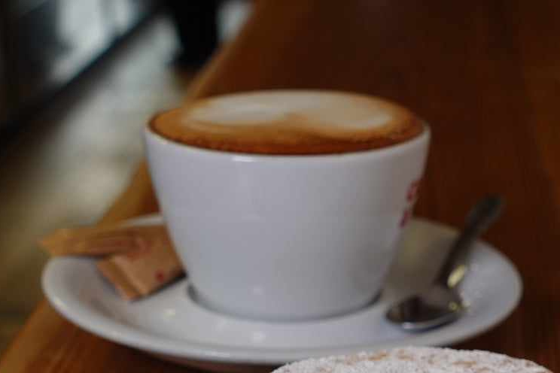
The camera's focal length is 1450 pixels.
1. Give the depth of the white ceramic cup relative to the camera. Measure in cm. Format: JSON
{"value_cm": 42.4}
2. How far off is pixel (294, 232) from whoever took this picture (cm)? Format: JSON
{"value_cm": 42.7}
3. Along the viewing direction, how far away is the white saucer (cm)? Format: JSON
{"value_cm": 44.2}
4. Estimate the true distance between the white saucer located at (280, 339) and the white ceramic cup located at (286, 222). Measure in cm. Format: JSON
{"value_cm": 3.8}
